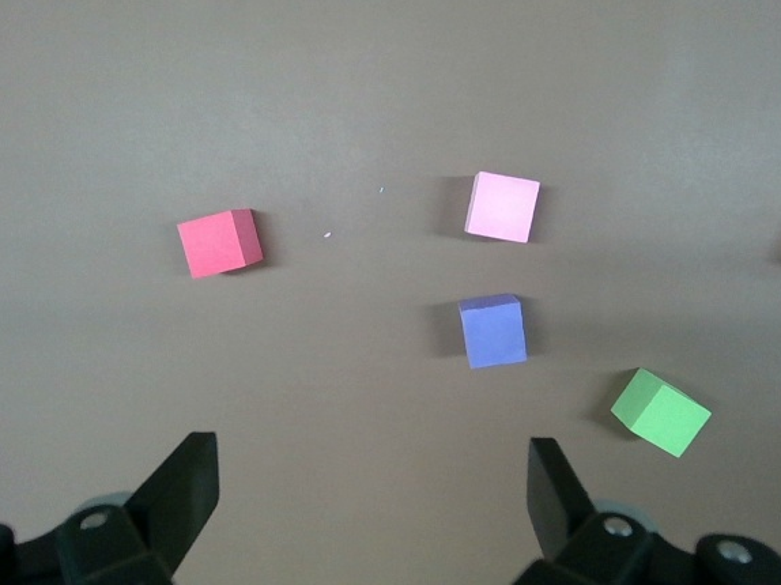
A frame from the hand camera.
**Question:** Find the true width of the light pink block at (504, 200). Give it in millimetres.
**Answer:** 62 millimetres

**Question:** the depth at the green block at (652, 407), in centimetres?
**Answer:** 53.8 centimetres

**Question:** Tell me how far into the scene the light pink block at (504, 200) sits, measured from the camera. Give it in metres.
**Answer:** 0.524 metres

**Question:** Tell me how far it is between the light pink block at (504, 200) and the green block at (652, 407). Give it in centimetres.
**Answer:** 26.2 centimetres

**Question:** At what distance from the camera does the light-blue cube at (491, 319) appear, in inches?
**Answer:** 21.1 inches

